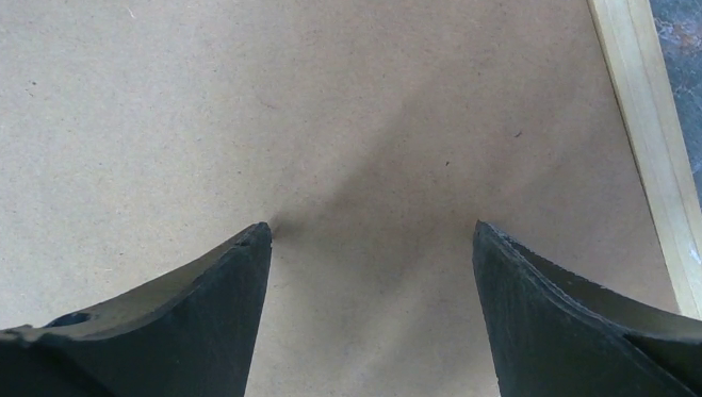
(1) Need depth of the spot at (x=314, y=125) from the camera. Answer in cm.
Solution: Maybe 15.5cm.
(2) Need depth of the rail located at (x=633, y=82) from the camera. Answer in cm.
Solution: Estimated at 14.5cm.
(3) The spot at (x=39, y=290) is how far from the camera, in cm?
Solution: Estimated at 17.5cm.
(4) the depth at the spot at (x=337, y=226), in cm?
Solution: The spot at (x=337, y=226) sits about 16.3cm away.
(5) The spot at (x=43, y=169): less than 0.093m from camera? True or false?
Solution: False
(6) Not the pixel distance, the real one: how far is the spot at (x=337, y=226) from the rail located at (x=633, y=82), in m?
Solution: 0.111m
